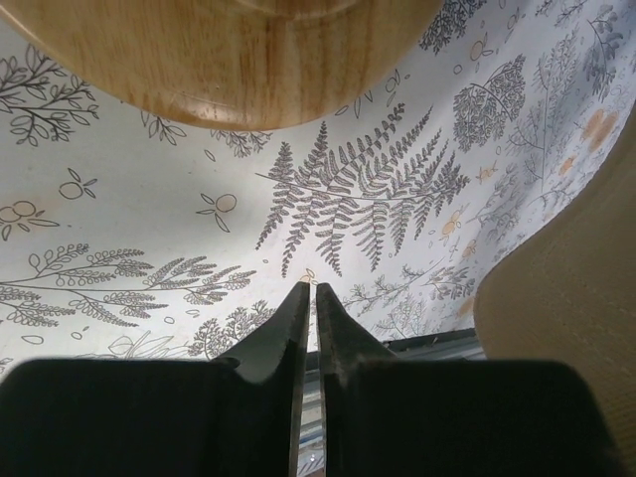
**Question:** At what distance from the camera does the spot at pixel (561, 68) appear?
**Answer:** About 249 millimeters from the camera.

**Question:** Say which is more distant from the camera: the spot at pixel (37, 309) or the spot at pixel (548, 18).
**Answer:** The spot at pixel (548, 18), I'd say.

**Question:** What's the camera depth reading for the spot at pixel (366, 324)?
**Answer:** 281 millimeters from the camera.

